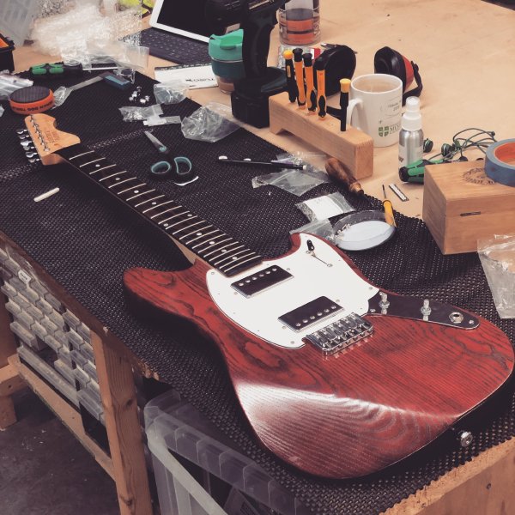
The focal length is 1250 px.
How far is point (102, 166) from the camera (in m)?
1.918
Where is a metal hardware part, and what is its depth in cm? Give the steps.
Position in the image: (417, 313)
Opposite edges: (369, 302), (478, 321)
Size in pixels = √((478 - 369)² + (321 - 302)²) = 111 px
Real size ≈ 13.9 cm
Distance from the camera = focal length × real size / size in pixels = 1250 × 13.9 / 111 = 156.5 cm
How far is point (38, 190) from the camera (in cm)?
196.0
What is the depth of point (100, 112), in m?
2.185
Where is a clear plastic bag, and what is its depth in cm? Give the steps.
Position in the image: (291, 180)
Opposite edges: (252, 181), (329, 179)
Size in pixels = √((329 - 252)² + (181 - 179)²) = 77 px
Real size ≈ 11.8 cm
Distance from the camera = focal length × real size / size in pixels = 1250 × 11.8 / 77 = 191.6 cm
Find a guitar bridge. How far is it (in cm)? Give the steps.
Position in the image: (341, 334)
Opposite edges: (312, 343), (371, 324)
Size in pixels = √((371 - 312)² + (343 - 324)²) = 62 px
Real size ≈ 7.6 cm
Distance from the camera = focal length × real size / size in pixels = 1250 × 7.6 / 62 = 153.2 cm
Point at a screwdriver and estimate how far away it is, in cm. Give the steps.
Position in the image: (61, 70)
Opposite edges: (29, 72), (118, 67)
Size in pixels = √((118 - 29)² + (72 - 67)²) = 89 px
Real size ≈ 16.3 cm
Distance from the camera = focal length × real size / size in pixels = 1250 × 16.3 / 89 = 228.9 cm
